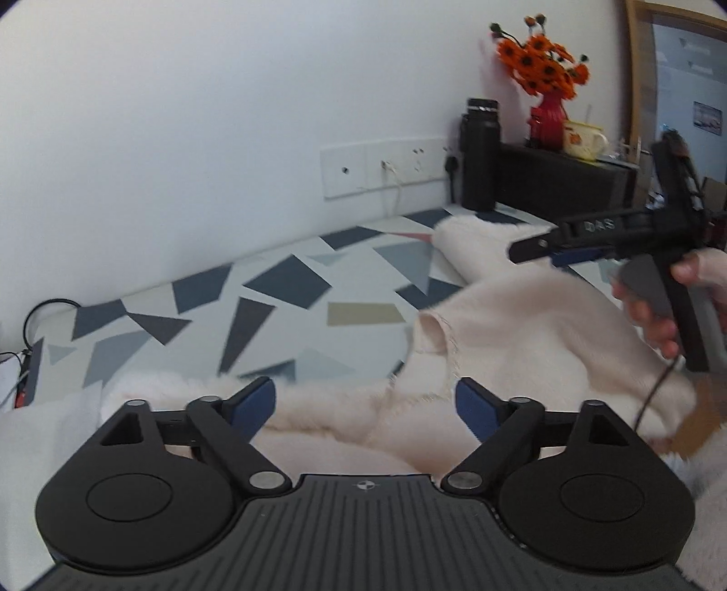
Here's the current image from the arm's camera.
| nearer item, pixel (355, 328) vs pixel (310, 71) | Pixel (355, 328) |
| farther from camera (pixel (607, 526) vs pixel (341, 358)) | Pixel (341, 358) |
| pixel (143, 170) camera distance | 0.39 metres |
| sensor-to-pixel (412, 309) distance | 0.39 metres |
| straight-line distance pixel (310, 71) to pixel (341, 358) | 0.46 metres |
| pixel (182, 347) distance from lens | 0.34 metres |
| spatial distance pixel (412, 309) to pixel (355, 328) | 0.07 metres |
